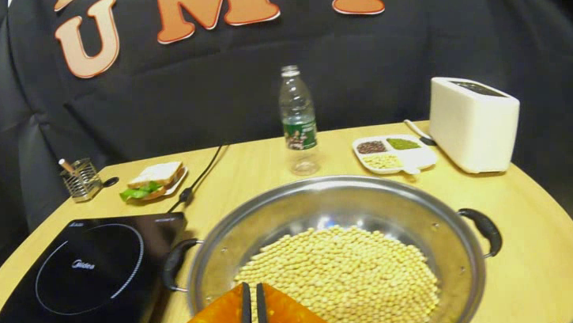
Q: Which is more close to camera, the spot at (313, 206) or the sandwich plate @ (152, 180)?
Options: the spot at (313, 206) | the sandwich plate @ (152, 180)
A: the spot at (313, 206)
Q: Which is more close to camera, the black induction cooktop @ (88, 277) or the spot at (84, 312)?
Options: the spot at (84, 312) | the black induction cooktop @ (88, 277)
A: the spot at (84, 312)
Q: Which is more close to camera, the spot at (311, 271) or the spot at (341, 218)?
Options: the spot at (341, 218) | the spot at (311, 271)
A: the spot at (311, 271)
Q: Which is more close to camera, the spot at (237, 260) or the spot at (401, 123)?
Options: the spot at (237, 260) | the spot at (401, 123)
A: the spot at (237, 260)
Q: So how far away from us is the spot at (295, 267) in this picture?
Options: 248 mm | 154 mm
A: 248 mm
Q: Any idea how far the black induction cooktop @ (88, 277) is from the sandwich plate @ (152, 180)?
Options: 424 mm | 1014 mm | 656 mm | 274 mm
A: 274 mm
